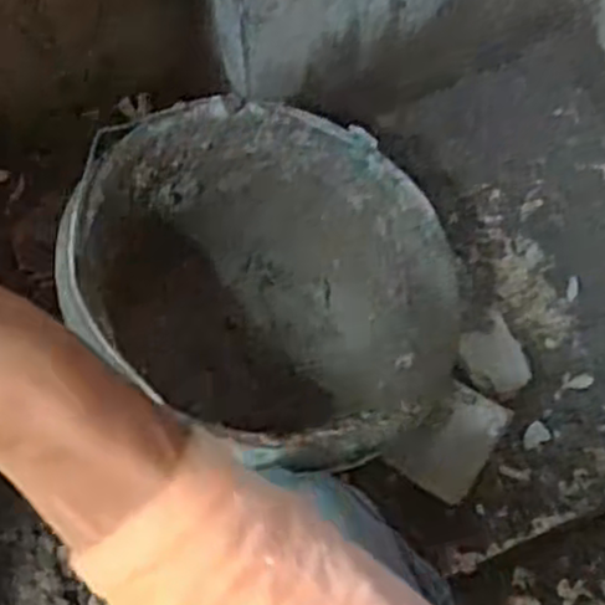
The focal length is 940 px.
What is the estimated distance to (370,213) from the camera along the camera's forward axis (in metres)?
0.72

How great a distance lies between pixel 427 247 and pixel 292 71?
8.84 inches

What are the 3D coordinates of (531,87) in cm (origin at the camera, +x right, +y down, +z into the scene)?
(22.5, -21.2, 92.9)

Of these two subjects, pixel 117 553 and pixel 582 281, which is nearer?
pixel 117 553

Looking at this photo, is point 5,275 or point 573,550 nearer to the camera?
point 573,550

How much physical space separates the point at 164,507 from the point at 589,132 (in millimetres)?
735

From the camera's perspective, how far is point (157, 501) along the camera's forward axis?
0.27m

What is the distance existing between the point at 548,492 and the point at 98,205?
1.410 feet

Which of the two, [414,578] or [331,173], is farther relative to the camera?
[331,173]

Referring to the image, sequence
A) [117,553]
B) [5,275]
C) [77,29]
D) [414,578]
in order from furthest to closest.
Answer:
[5,275]
[77,29]
[414,578]
[117,553]

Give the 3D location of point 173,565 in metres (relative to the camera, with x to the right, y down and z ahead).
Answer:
(-0.039, 0.079, 0.283)

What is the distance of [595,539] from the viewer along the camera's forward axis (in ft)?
2.56

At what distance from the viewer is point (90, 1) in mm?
781

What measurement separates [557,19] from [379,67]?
6.80 inches

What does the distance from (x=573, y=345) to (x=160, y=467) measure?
2.018ft

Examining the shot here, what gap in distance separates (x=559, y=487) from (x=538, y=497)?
2.0cm

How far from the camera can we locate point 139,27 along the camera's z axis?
32.07 inches

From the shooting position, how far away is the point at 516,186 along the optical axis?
2.966ft

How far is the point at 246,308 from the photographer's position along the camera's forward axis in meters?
0.81

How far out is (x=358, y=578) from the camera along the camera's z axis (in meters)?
0.30

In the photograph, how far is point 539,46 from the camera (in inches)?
35.64

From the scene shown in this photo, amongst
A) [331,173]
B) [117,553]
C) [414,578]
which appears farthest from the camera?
[331,173]

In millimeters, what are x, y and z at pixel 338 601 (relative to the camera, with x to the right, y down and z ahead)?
(11, 93, 297)
